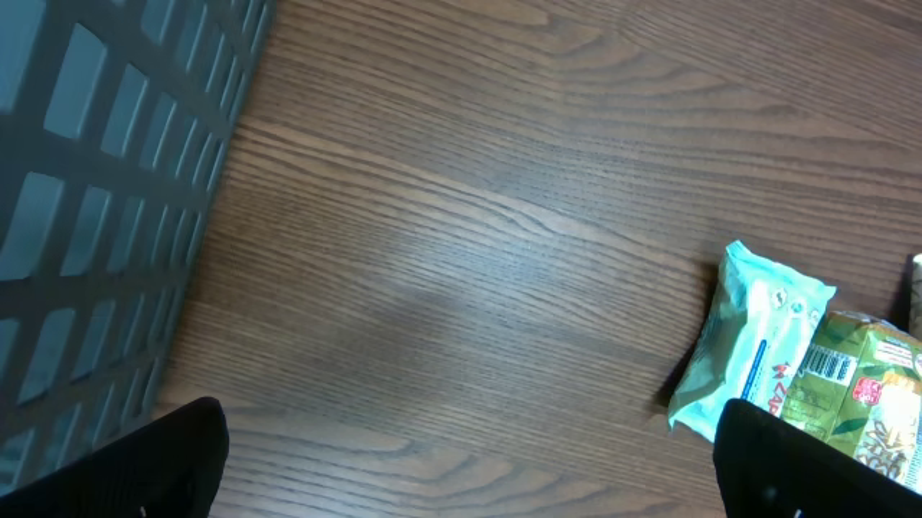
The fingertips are 20 centimetres off the table.
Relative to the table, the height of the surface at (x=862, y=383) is 4 centimetres.
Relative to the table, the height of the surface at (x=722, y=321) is 2 centimetres.
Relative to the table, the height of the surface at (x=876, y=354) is 4 centimetres.
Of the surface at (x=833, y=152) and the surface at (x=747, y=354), the surface at (x=747, y=354) is higher.
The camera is 29 centimetres above the table.
